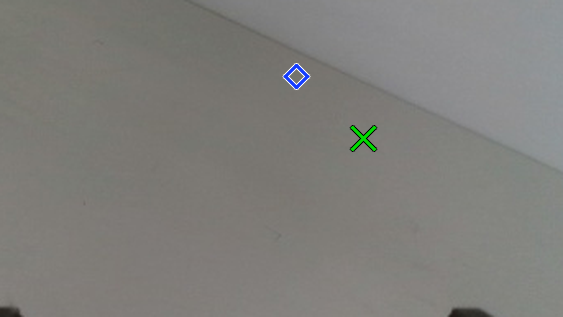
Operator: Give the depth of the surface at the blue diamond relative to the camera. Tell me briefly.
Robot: It's about 706 millimeters away.
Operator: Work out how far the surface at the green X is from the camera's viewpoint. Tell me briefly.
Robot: It's roughly 653 millimeters from the lens.
